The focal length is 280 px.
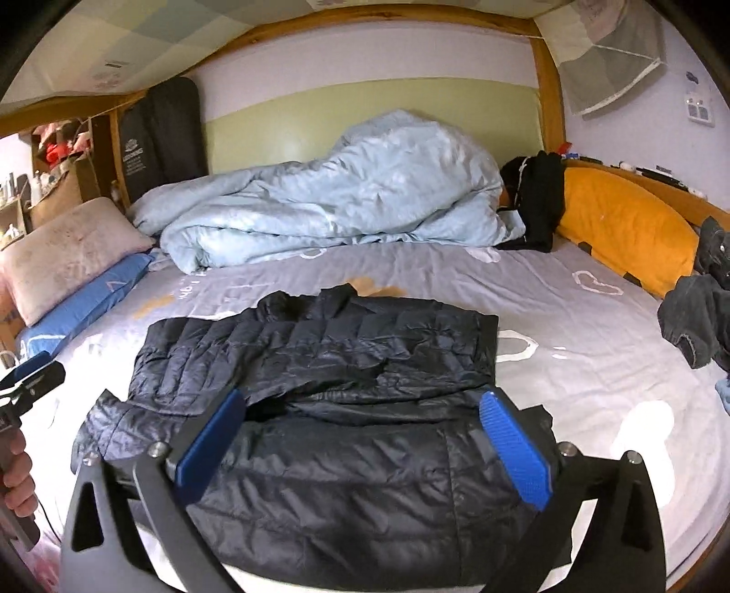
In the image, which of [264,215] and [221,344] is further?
[264,215]

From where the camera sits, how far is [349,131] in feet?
2.884

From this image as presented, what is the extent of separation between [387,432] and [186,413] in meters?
0.226

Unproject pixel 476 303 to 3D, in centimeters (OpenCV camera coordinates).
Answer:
(19.0, -0.9, 44.0)

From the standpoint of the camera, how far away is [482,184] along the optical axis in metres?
0.629

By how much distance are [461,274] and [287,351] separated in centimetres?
36.9

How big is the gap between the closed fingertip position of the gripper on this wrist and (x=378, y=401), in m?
0.147

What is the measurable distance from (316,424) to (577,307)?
0.448 metres

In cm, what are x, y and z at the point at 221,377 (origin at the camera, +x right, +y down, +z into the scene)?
(-16.7, 8.2, 29.7)

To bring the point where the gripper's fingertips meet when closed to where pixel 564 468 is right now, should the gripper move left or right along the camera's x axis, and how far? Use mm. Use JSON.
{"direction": "right", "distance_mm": 57}

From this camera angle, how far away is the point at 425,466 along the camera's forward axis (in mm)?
174

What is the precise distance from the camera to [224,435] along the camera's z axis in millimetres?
86

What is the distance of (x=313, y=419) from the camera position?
0.820 ft

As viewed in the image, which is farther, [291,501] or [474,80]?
[474,80]

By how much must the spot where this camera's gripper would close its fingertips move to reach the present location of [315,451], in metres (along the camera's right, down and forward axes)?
(-0.039, 0.077, 0.071)

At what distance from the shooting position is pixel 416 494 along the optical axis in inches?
6.22

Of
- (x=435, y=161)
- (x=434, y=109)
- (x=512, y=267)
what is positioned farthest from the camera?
(x=434, y=109)

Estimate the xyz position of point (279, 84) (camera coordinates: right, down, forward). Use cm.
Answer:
(-31.7, -86.5, 79.0)

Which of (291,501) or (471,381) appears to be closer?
(291,501)

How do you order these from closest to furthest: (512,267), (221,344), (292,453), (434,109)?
(292,453) → (221,344) → (512,267) → (434,109)

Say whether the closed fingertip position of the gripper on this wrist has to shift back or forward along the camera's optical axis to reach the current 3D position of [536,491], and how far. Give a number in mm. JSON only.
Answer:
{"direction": "back", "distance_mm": 72}

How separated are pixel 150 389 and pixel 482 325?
1.491 ft

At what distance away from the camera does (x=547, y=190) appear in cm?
66.2

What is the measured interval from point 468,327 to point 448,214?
0.454 metres

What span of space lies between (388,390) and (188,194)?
921 mm

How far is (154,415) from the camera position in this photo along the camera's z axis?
0.246 metres

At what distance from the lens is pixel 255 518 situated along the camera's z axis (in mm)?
150
